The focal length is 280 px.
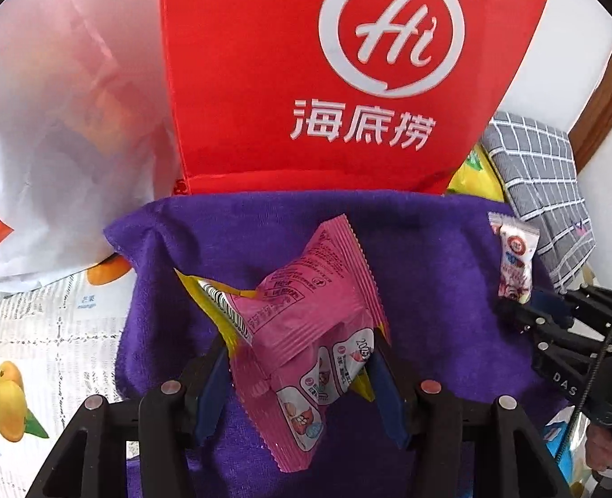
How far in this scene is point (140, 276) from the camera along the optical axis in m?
0.14

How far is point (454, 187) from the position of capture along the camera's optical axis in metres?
0.24

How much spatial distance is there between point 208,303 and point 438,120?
0.580 feet

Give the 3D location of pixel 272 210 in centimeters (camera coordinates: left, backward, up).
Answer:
(2.2, -18.2, 2.6)

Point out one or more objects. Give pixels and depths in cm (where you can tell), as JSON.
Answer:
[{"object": "worktop", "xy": [36, 347]}, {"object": "yellow packet", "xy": [220, 306], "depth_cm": 10.6}, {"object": "pink snack packet", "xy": [305, 306], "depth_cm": 10.5}, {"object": "purple towel", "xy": [439, 275], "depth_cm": 20.3}, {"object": "white plastic bag", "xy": [58, 122]}, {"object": "red bag", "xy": [350, 73], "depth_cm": 12.2}]

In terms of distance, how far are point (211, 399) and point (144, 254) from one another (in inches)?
4.10

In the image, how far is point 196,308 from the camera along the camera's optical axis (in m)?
0.15

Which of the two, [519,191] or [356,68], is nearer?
[356,68]

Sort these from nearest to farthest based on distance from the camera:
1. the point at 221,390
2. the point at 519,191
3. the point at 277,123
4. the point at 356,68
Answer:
1. the point at 221,390
2. the point at 356,68
3. the point at 277,123
4. the point at 519,191

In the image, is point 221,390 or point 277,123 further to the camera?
point 277,123

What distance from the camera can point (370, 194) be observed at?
0.649 ft

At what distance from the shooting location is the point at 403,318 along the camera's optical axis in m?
0.18

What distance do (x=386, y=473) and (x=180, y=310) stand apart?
0.16m

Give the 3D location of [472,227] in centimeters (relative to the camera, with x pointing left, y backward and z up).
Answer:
(-15.8, -22.8, 2.2)

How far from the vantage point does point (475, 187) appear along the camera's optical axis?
23.6 centimetres

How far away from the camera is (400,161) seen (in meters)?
0.18

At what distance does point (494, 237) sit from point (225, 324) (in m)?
0.25

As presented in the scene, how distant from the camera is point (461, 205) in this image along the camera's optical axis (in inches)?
8.72
